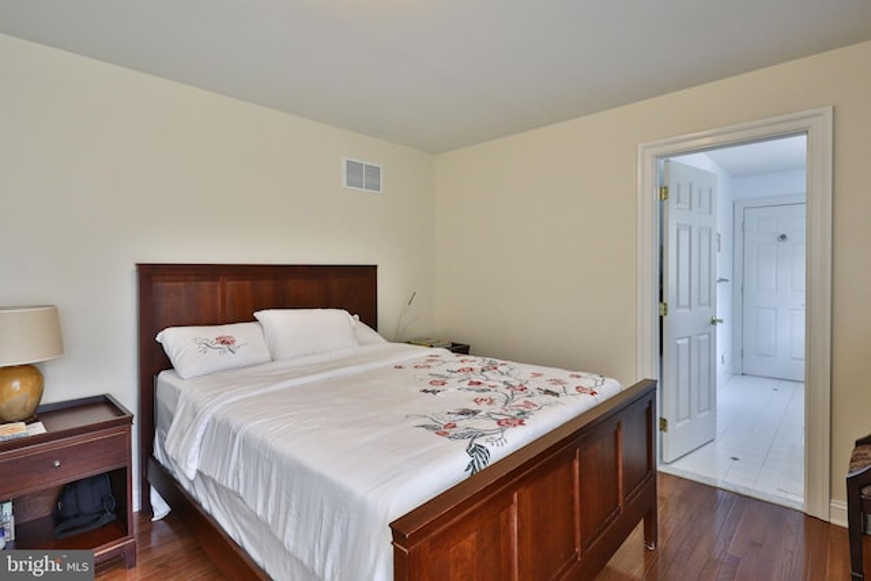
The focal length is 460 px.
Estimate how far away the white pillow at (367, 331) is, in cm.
329.7
